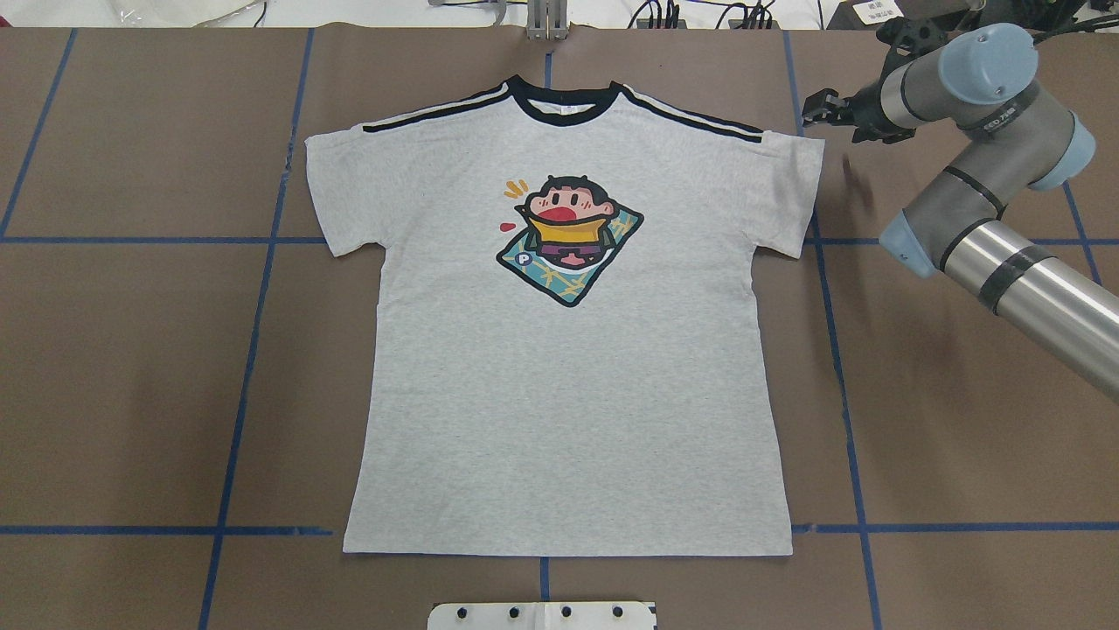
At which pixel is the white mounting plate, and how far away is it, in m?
(492, 615), 0.708 m
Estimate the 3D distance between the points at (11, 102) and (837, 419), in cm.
134.6
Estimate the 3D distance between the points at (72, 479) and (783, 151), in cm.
107.9
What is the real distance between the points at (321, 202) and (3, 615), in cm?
62.7
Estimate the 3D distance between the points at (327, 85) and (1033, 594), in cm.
120.7
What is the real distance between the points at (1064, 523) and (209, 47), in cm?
143.7
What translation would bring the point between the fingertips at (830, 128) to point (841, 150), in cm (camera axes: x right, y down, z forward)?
3.4, 2.4, 4.0
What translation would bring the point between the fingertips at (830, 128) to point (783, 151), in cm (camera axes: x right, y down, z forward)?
-6.0, 2.7, 3.1
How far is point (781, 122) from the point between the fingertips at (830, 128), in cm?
8.4
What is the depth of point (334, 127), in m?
0.96
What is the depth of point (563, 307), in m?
0.86
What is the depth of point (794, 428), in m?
0.80
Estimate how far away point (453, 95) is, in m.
0.99
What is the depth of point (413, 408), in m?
0.81
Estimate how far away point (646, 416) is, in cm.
80.9
